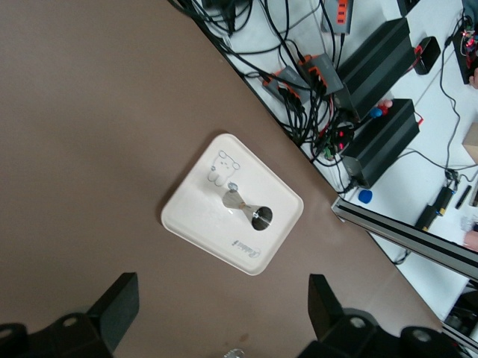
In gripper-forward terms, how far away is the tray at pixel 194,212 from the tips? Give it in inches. 16.1 in.
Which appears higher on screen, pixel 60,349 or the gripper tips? The gripper tips.
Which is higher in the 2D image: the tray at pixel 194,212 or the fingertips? The tray at pixel 194,212.
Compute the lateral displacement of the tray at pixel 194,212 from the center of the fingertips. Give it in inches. 3.3 in left.
